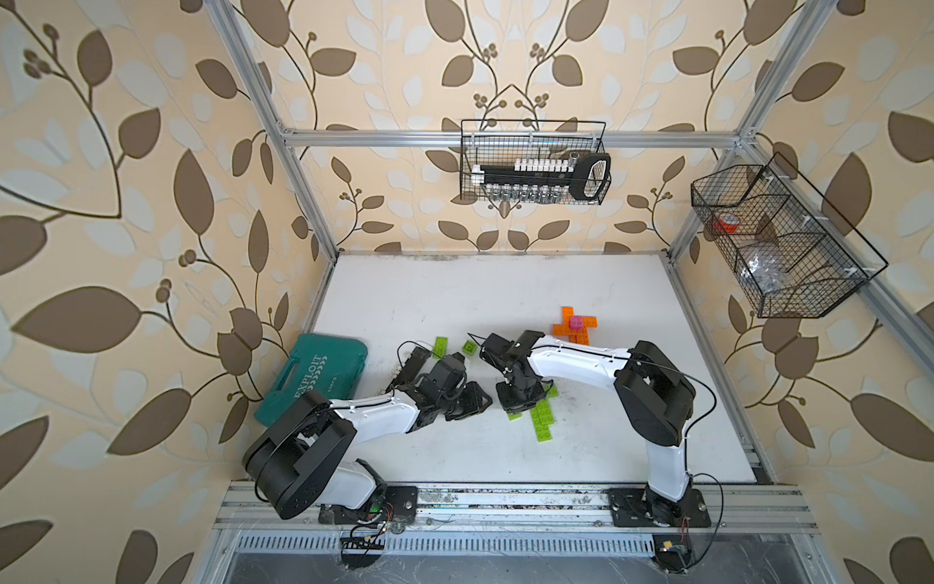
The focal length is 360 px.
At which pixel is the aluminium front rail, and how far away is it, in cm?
(268, 507), 76.4 cm
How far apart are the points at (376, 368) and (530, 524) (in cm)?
52.4
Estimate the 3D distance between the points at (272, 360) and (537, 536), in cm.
76.2
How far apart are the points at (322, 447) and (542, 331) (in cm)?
40.6
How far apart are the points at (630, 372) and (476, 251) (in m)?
0.81
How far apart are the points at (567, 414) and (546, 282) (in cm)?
42.2
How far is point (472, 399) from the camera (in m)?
0.79
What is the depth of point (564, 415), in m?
0.88
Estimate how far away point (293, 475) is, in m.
0.43
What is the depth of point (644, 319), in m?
1.05
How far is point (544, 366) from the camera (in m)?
0.62
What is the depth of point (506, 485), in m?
0.79
